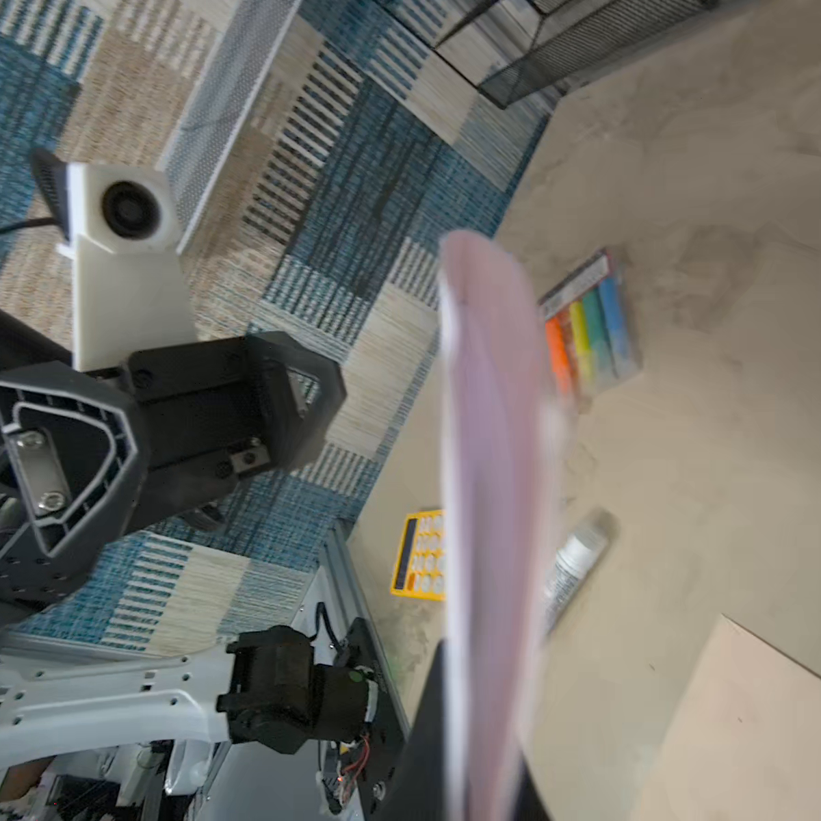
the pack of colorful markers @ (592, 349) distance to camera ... 403 millimetres
